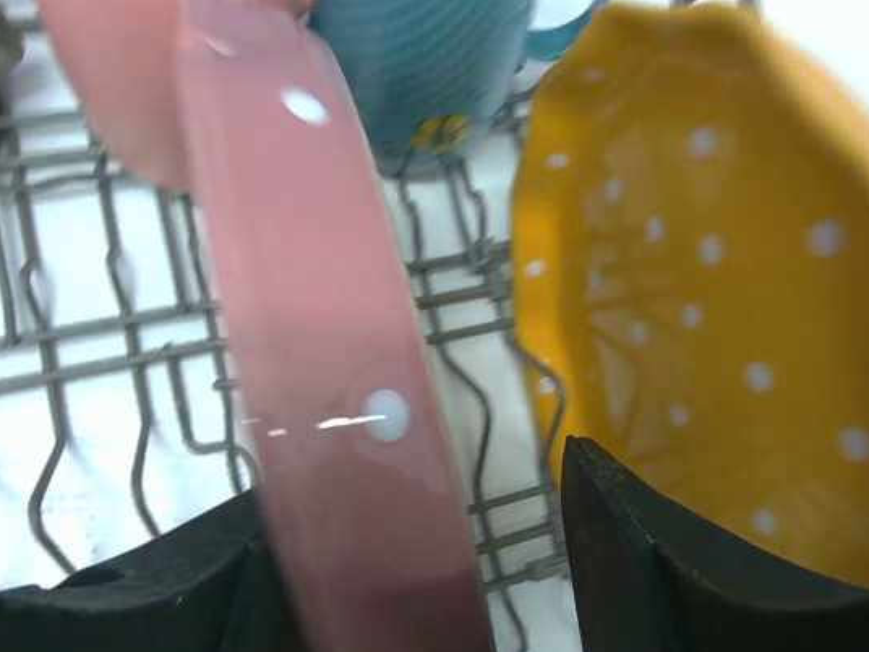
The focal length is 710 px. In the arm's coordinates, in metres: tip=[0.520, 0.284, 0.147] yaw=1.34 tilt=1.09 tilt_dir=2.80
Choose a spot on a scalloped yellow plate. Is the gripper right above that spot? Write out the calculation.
Scalloped yellow plate: pixel (744, 313)
Going straight down, the gripper lands at: (388, 476)
Offset right in the picture ≈ 0.072 m
Offset up in the picture ≈ 0.034 m
Picture right, in the arm's axes = (cos(yaw), sin(yaw)) = (cos(1.34), sin(1.34)) = (0.229, 0.973)
Picture up, in the arm's axes = (-sin(yaw), cos(yaw)) = (-0.973, 0.229)
Move = offset right · picture right + offset up · picture up = 0.072 · (0.229, 0.973) + 0.034 · (-0.973, 0.229) = (-0.017, 0.078) m
Target = tip + move = (0.520, 0.284) + (-0.017, 0.078) = (0.503, 0.362) m
Distance to move = √((-0.017)² + 0.078²) = 0.080 m
Lined up (within 0.02 m)? 0.080 ≥ 0.02, so no
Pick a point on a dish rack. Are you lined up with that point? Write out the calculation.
Dish rack: pixel (8, 370)
Going straight down, the gripper lands at: (388, 476)
Offset right in the picture ≈ -0.139 m
Offset up in the picture ≈ 0.035 m
Picture right, in the arm's axes = (cos(yaw), sin(yaw)) = (cos(1.34), sin(1.34)) = (0.229, 0.973)
Picture up, in the arm's axes = (-sin(yaw), cos(yaw)) = (-0.973, 0.229)
Move = offset right · picture right + offset up · picture up = -0.139 · (0.229, 0.973) + 0.035 · (-0.973, 0.229) = (-0.066, -0.127) m
Target = tip + move = (0.520, 0.284) + (-0.066, -0.127) = (0.454, 0.157) m
Distance to move = √((-0.066)² + (-0.127)²) = 0.143 m
Lined up (within 0.02 m)? 0.143 ≥ 0.02, so no
